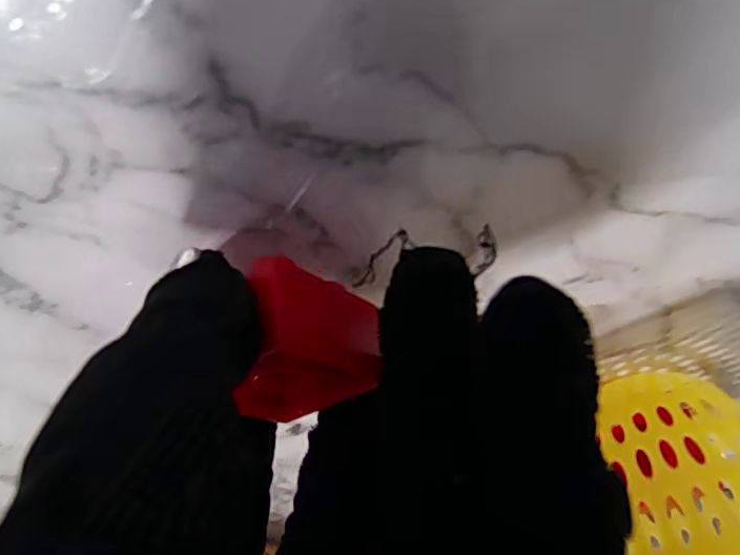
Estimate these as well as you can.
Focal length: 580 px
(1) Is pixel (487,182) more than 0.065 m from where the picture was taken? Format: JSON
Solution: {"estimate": true}
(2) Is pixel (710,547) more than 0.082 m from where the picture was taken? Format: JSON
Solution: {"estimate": true}
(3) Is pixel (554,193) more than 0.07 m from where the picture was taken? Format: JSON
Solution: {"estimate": true}
